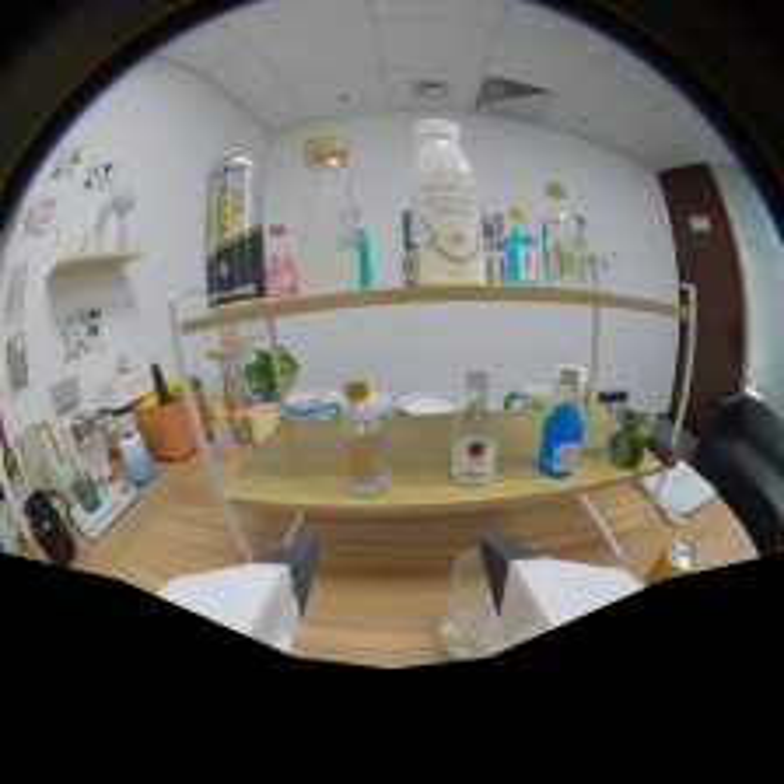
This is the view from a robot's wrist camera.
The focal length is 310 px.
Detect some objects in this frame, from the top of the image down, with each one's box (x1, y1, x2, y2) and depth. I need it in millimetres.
white bottle: [413, 119, 486, 284], 181 mm
glass bottle with cork: [301, 133, 360, 294], 194 mm
black and yellow can: [203, 154, 266, 308], 187 mm
pink bottle: [266, 224, 298, 301], 310 mm
two-tier wooden shelf rack: [168, 284, 696, 560], 302 mm
white bottle: [200, 360, 234, 441], 675 mm
clear glass liquor bottle: [452, 371, 497, 486], 244 mm
clear glass liquor bottle: [340, 382, 388, 497], 245 mm
orange box: [133, 392, 210, 462], 584 mm
clear drinking glass: [441, 546, 508, 658], 176 mm

